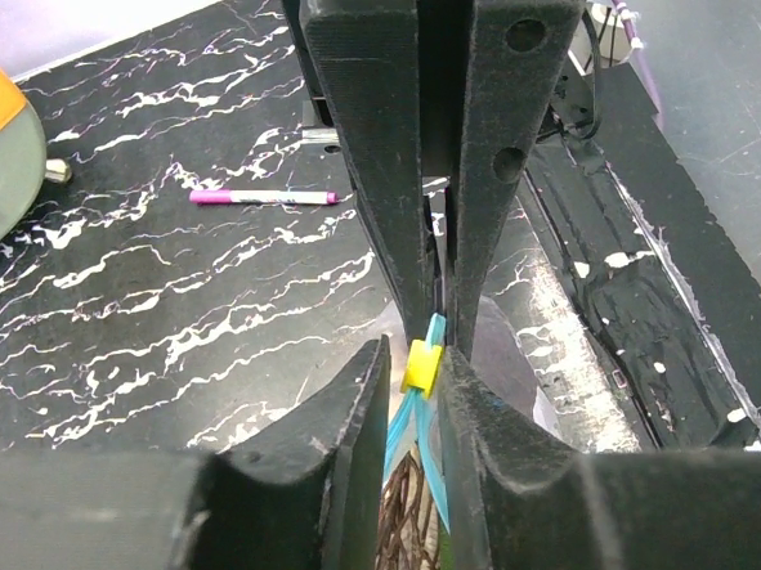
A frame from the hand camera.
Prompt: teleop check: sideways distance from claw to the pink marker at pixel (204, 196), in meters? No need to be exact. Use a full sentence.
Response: Measured sideways from the fingers, the position of the pink marker at pixel (204, 196) is 0.20 m left.

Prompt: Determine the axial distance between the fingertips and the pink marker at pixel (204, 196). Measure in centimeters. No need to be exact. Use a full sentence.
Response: The forward distance from the fingertips along the approach axis to the pink marker at pixel (204, 196) is 32 cm.

